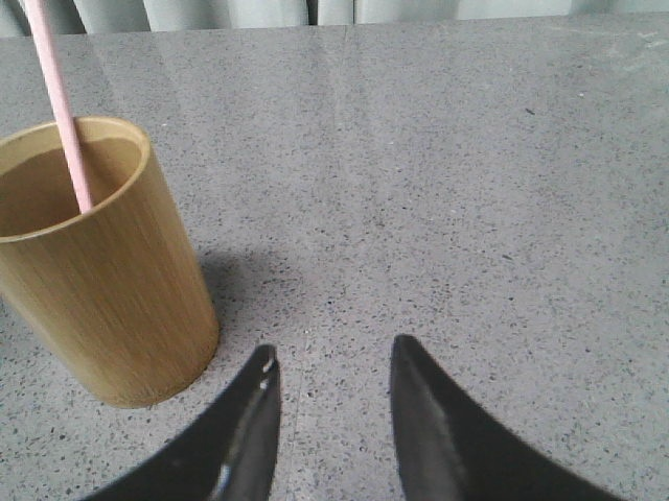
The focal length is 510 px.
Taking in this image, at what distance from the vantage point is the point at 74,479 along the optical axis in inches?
9.83

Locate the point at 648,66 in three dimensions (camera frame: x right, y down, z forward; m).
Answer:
(0.292, -0.159, 0.477)

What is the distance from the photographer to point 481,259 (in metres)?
0.328

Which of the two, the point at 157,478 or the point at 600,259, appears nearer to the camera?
the point at 157,478

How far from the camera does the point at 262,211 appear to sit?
14.78 inches

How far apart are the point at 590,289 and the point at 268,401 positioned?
27.1 centimetres

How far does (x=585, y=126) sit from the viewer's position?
41.8 cm

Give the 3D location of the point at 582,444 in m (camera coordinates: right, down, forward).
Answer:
(0.118, 0.097, 0.245)

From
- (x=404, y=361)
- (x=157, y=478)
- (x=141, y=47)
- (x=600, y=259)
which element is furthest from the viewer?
(x=141, y=47)

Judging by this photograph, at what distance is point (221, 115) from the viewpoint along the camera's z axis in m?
0.471

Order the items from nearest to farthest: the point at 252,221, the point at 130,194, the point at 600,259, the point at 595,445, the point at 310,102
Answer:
the point at 130,194 < the point at 595,445 < the point at 600,259 < the point at 252,221 < the point at 310,102

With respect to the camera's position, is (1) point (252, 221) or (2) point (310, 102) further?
(2) point (310, 102)

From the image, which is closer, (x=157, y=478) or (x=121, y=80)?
(x=157, y=478)

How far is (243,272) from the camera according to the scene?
335mm

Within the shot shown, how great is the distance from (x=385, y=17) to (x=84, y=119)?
43.4 centimetres

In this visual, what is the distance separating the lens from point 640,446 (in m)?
0.242

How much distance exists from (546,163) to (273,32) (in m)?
0.347

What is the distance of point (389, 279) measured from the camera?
1.057 ft

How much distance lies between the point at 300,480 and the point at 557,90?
15.43 inches

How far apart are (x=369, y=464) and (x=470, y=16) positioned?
529mm

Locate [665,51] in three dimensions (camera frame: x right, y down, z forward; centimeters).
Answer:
(31.8, -17.8, 49.3)

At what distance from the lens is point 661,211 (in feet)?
1.137

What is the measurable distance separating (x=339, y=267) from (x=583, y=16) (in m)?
0.432
